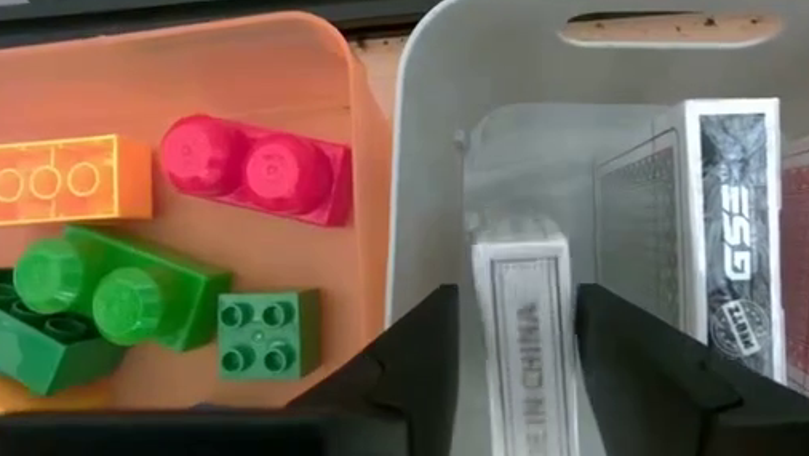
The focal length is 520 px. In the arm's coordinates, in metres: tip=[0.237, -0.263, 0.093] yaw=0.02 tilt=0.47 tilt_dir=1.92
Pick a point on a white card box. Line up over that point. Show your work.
White card box: pixel (517, 327)
Where the gripper would land: (517, 303)
Error right in the image ≈ 0.000 m
Error up in the image ≈ -0.004 m
Image right, in the arm's axes = (cos(yaw), sin(yaw)) = (cos(0.02), sin(0.02)) = (1.000, 0.020)
Image up, in the arm's axes = (-sin(yaw), cos(yaw)) = (-0.020, 1.000)
Move = error right × image right + error up × image up = 0.000 × (1.000, 0.020) + (-0.004) × (-0.020, 1.000) = (0.000, -0.004) m
Target = tip + move = (0.237, -0.263) + (0.000, -0.004) = (0.237, -0.267) m
Distance to move = √(0.000² + (-0.004)²) = 0.004 m
Already lined up (within 0.02 m)? 0.004 < 0.02, so yes
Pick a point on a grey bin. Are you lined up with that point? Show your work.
Grey bin: pixel (435, 117)
Where the gripper would land: (517, 303)
Error right in the image ≈ -0.026 m
Error up in the image ≈ 0.052 m
Image right, in the arm's axes = (cos(yaw), sin(yaw)) = (cos(0.02), sin(0.02)) = (1.000, 0.020)
Image up, in the arm's axes = (-sin(yaw), cos(yaw)) = (-0.020, 1.000)
Move = error right × image right + error up × image up = -0.026 × (1.000, 0.020) + 0.052 × (-0.020, 1.000) = (-0.027, 0.051) m
Target = tip + move = (0.237, -0.263) + (-0.027, 0.051) = (0.210, -0.212) m
Distance to move = √((-0.027)² + 0.051²) = 0.058 m
Lined up (within 0.02 m)? 0.058 ≥ 0.02, so no
